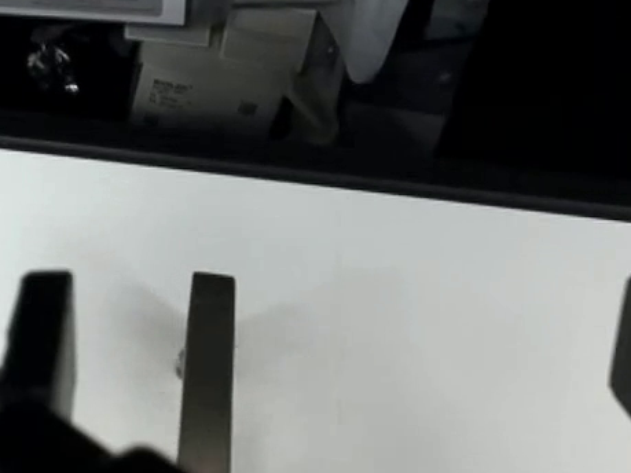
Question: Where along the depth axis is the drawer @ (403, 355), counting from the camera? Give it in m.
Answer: 0.294

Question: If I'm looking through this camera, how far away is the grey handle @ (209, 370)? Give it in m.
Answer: 0.235

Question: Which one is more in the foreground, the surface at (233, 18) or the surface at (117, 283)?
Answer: surface at (117, 283)

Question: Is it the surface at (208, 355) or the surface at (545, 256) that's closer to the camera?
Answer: surface at (208, 355)

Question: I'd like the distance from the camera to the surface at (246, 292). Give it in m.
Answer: 0.301

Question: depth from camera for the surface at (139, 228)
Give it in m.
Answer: 0.312

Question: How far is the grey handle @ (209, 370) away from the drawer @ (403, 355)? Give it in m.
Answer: 0.076

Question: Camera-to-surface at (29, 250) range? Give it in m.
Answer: 0.297

